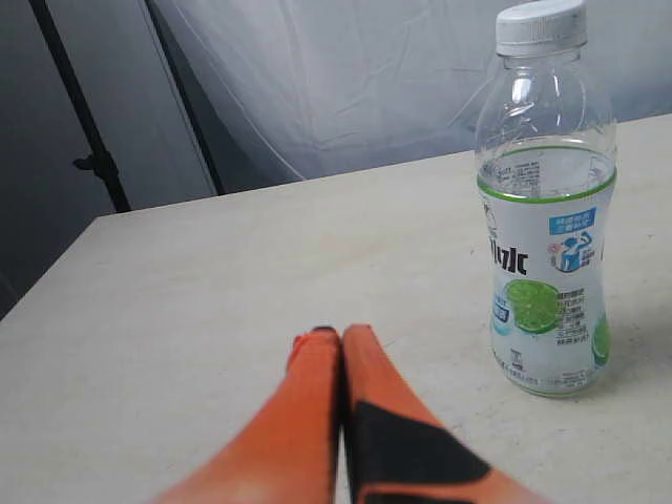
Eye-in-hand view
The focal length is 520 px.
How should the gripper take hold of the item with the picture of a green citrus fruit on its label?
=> It should grasp the item around its sides with gentle, even pressure and keep it upright to avoid crushing or tipping it.
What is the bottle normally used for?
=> It is normally used for holding a beverage to drink.
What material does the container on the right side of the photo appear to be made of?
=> It appears to be made of clear plastic.
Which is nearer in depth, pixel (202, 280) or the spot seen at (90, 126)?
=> pixel (202, 280)
